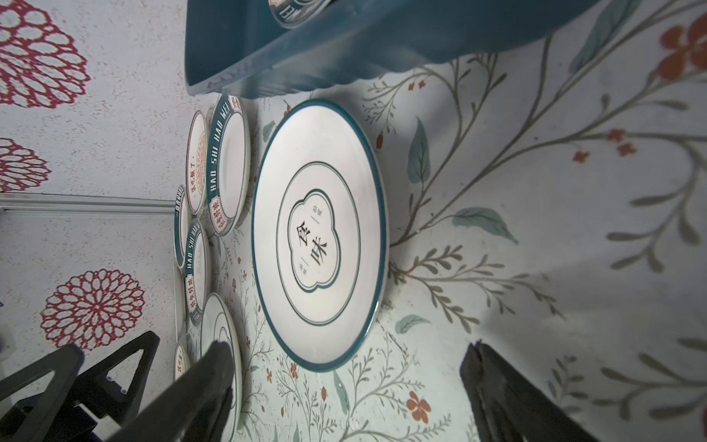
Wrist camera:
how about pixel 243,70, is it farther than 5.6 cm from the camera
Yes.
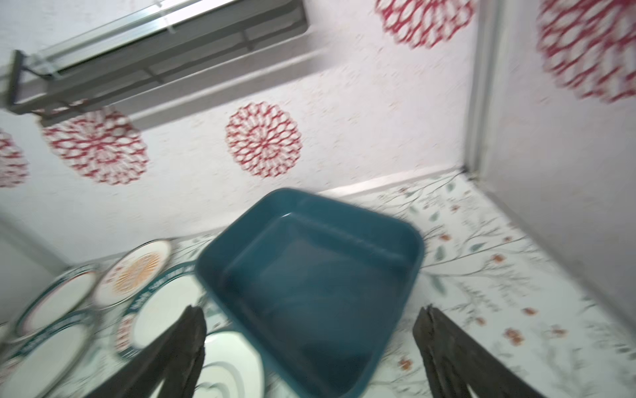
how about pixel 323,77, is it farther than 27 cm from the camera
Yes.
